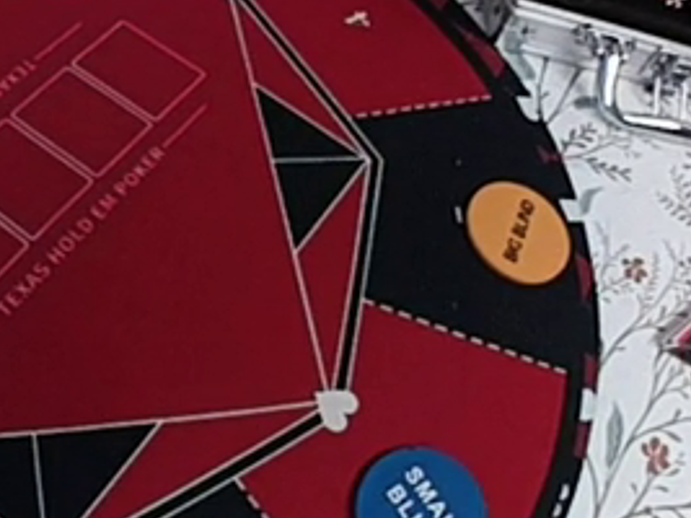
**Question:** From the camera, how far is the spot at pixel (464, 11)? Tell me briefly.
**Answer:** Somewhere near 44.0 cm.

**Question:** What is the depth value of the spot at pixel (676, 27)? Tell me briefly.
**Answer:** Depth: 43.5 cm.

**Question:** Work out how far the spot at pixel (128, 195) is from the camera's viewpoint. Tell me briefly.
**Answer:** Depth: 32.3 cm.

**Question:** In this picture, how far from the camera is the spot at pixel (283, 60)? Tell me briefly.
**Answer:** Looks like 38.3 cm.

**Question:** Compute the depth of the spot at pixel (619, 363) in camera coordinates. Tell me briefly.
**Answer:** That's 36.0 cm.

**Question:** For this image, determine the depth of the spot at pixel (630, 327). Tell me briefly.
**Answer:** It's roughly 37.1 cm from the lens.

